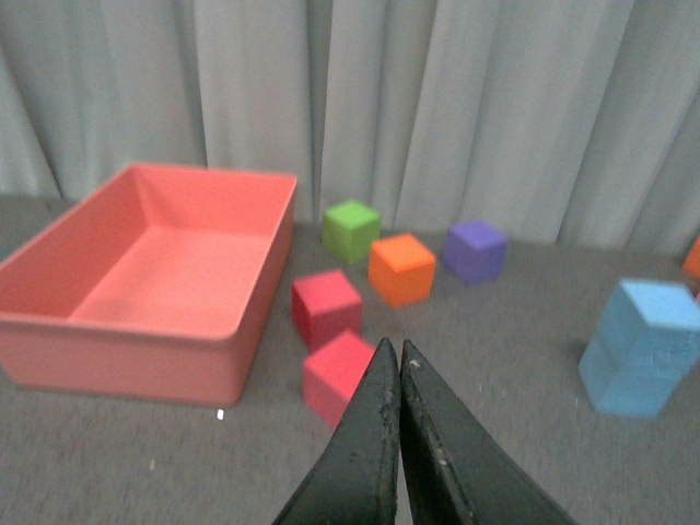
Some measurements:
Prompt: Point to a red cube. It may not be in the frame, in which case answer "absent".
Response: <340, 373>

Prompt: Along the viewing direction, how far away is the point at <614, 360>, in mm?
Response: The depth is 403 mm.

